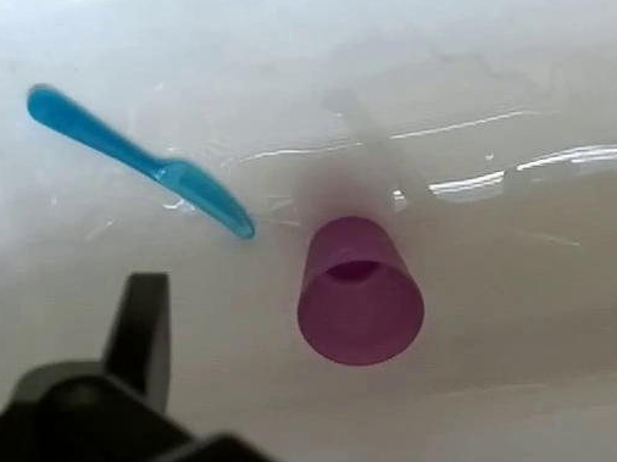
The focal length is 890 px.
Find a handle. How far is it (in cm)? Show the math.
Location: (60, 113)
Edges: (28, 96), (158, 162)
Span in pixels = sqrt((158 - 28)**2 + (162 - 96)**2) = 146 px
Actual span ~ 9.4 cm
Depth = focal length * actual span / span in pixels = 890 * 9.4 / 146 = 57.3 cm
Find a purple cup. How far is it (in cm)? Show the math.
Location: (362, 306)
Edges: (316, 234), (388, 358)
Span in pixels = sqrt((388 - 316)**2 + (358 - 234)**2) = 143 px
Actual span ~ 9.6 cm
Depth = focal length * actual span / span in pixels = 890 * 9.6 / 143 = 59.7 cm
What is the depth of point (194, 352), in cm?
65.4
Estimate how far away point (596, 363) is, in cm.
64.6
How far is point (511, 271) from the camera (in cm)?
62.1
